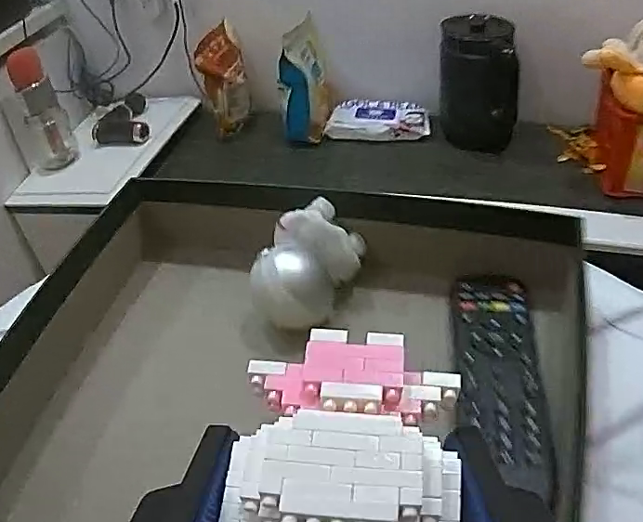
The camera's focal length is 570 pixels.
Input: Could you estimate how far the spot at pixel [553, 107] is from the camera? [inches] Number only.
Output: 41.3
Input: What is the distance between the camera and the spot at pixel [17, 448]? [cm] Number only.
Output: 27.0
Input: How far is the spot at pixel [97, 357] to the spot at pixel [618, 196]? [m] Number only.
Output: 0.863
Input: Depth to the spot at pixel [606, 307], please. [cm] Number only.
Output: 30.6
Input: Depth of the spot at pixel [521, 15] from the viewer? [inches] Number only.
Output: 37.4
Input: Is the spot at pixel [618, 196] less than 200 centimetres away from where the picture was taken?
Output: yep
